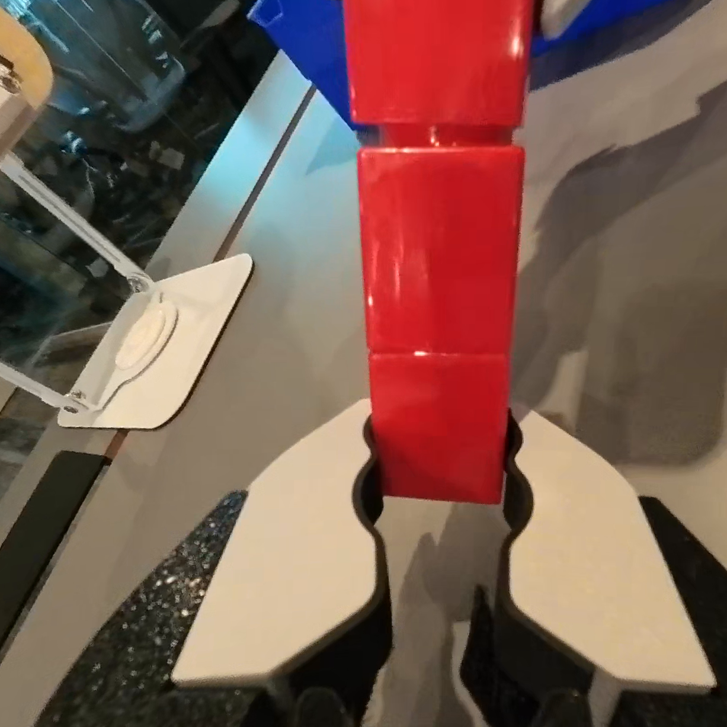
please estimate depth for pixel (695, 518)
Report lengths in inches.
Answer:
Approximately 5.0 inches.
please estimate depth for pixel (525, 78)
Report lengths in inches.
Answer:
Approximately 3.4 inches.
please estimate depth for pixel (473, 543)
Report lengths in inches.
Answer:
Approximately 6.6 inches.
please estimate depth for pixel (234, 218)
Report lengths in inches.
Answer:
Approximately 20.8 inches.
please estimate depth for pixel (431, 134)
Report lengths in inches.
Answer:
Approximately 3.7 inches.
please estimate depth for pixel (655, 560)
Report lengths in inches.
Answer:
Approximately 2.7 inches.
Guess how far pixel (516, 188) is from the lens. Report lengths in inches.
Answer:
Around 3.6 inches.
